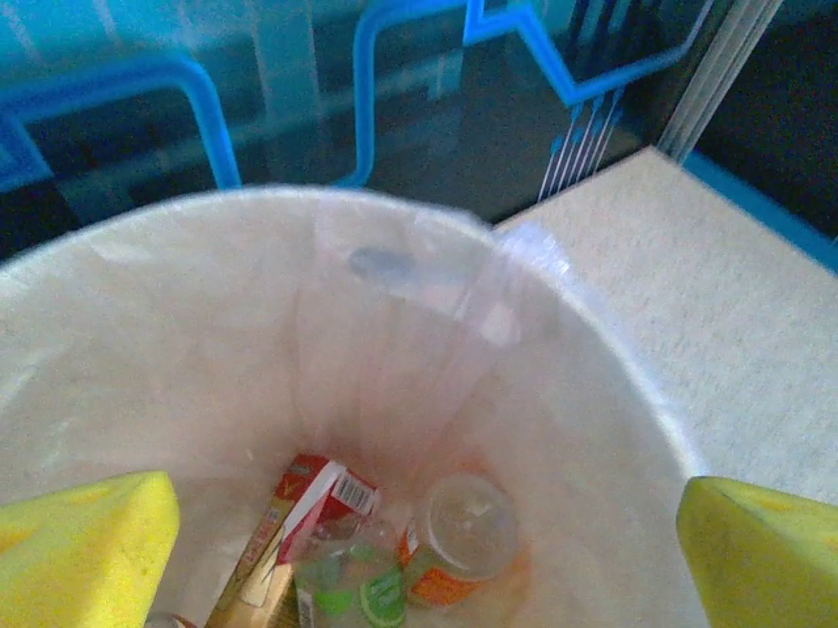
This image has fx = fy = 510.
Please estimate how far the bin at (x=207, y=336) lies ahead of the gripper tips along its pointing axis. 15.2 cm
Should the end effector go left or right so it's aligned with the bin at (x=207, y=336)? Left
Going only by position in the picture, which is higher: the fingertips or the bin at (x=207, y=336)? The bin at (x=207, y=336)
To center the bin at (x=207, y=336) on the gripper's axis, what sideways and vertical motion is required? Left by 11.0 cm; down by 5.3 cm
